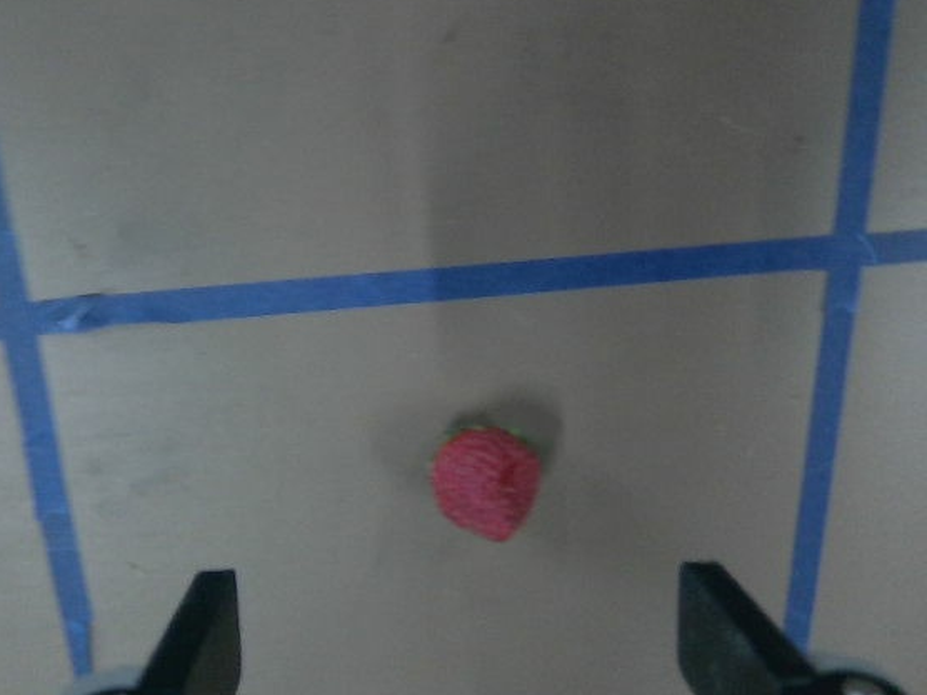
Question: Q: lateral offset of the strawberry at pixel (484, 470) from the end effector's fingertips. I need it in cm.
Answer: 1.1 cm to the right

Question: Estimate depth: the strawberry at pixel (484, 470).
(A) 7.6 cm (B) 4.6 cm (C) 12.6 cm (D) 21.0 cm
Answer: (D) 21.0 cm

Question: How much do I need to move up or down, in my own frame, to center the gripper on the strawberry at pixel (484, 470)? I need it in cm.
Answer: 0.9 cm up

